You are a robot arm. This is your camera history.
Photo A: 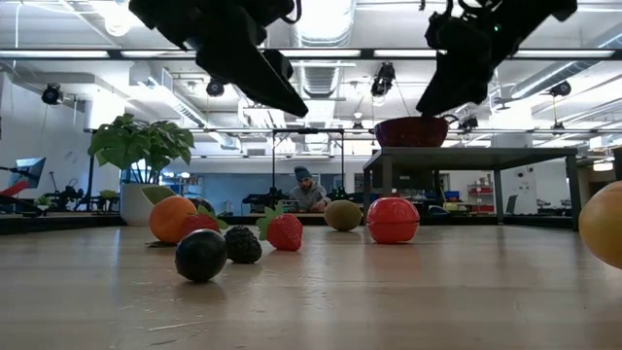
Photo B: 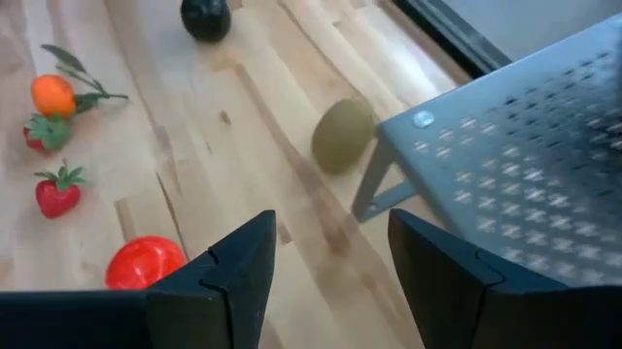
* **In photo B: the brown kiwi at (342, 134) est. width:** 4.9 centimeters.
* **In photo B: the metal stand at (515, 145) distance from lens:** 16.5 centimeters.
